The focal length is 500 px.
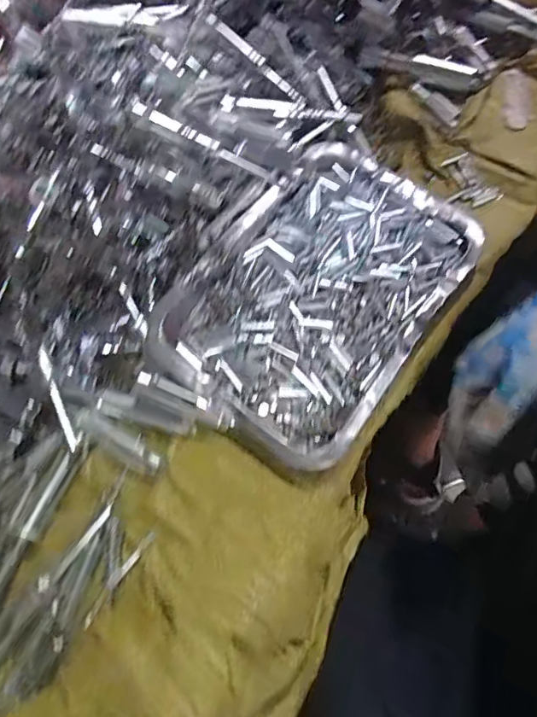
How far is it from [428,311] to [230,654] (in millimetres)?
273

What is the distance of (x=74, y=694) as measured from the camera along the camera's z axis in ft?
1.10

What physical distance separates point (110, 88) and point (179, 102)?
0.07 meters

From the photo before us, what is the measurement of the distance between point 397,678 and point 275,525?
192mm

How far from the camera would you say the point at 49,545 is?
0.38 m

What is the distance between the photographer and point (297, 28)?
19.71 inches

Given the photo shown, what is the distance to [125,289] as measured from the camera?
42.0 cm

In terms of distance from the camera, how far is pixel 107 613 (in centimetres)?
35.7

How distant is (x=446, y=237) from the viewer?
0.41 meters

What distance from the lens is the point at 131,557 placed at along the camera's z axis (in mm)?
370

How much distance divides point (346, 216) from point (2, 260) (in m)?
0.28

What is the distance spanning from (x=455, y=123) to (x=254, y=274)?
0.26 metres

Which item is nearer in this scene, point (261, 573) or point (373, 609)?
point (261, 573)

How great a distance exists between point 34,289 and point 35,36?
269 millimetres

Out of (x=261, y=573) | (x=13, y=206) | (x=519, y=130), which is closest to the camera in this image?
(x=261, y=573)

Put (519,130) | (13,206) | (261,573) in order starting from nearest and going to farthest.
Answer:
(261,573) → (13,206) → (519,130)

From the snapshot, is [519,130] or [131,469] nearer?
[131,469]

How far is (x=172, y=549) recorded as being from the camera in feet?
1.21

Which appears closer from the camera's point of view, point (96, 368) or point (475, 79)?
point (96, 368)

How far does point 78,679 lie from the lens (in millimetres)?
341

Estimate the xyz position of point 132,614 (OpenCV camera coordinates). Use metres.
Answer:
(-0.086, 0.162, 0.356)

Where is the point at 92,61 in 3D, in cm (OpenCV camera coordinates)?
(-16.2, -27.7, 44.6)

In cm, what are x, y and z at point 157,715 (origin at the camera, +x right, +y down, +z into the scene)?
(-6.3, 20.7, 33.1)
